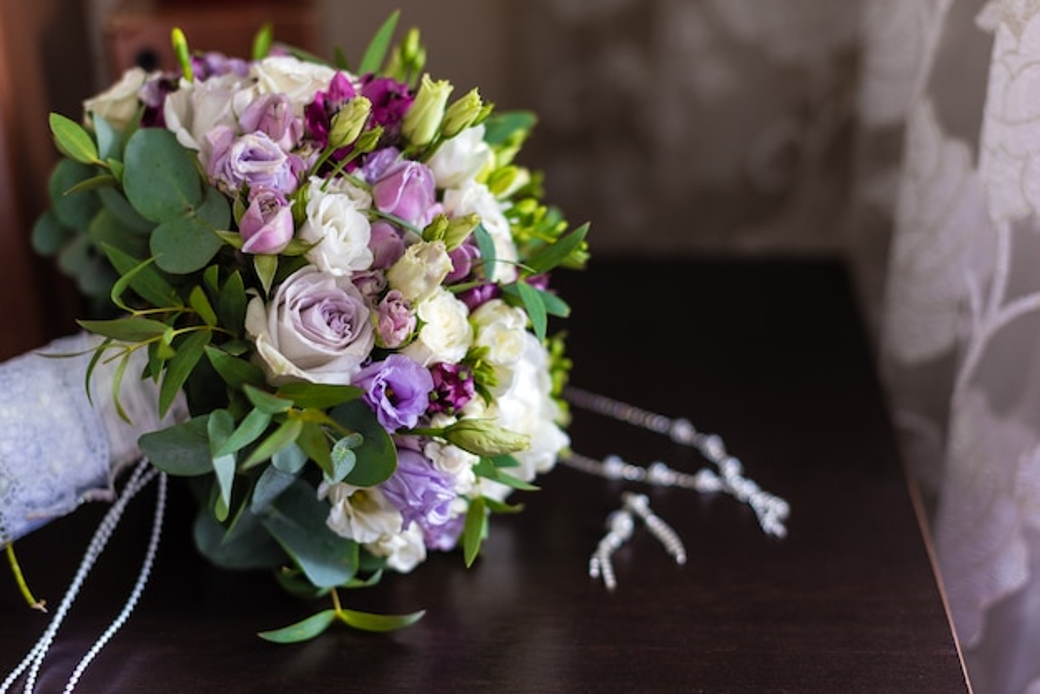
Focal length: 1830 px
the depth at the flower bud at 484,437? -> 0.787 metres
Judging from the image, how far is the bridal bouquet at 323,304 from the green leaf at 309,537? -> 0.124 metres
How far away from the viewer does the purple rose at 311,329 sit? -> 0.772 metres
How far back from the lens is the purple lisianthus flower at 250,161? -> 0.792 metres
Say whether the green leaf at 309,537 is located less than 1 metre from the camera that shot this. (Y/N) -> Y
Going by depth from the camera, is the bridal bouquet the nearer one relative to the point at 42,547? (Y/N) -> Y
